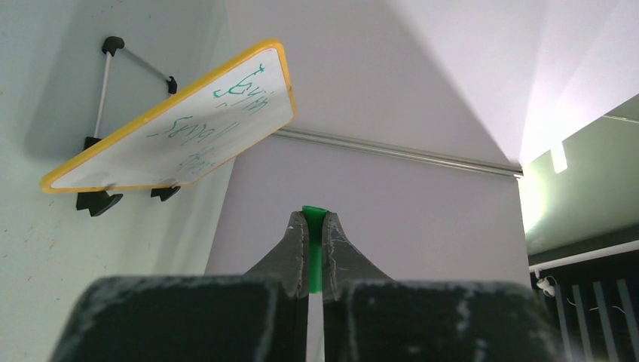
### Depth of the surface at column 140, row 150 from the viewer, in mm? A rough figure will do.
277

### I'd like to know which is nearer the camera: the surface at column 53, row 193 or the surface at column 279, row 226.
surface at column 53, row 193

### The surface at column 529, row 95 is how far from the camera, in mm? A rough figure will do.
803

### From where this photo was taken, how far away is the surface at column 477, row 72, in mm? A rough figure will do.
754

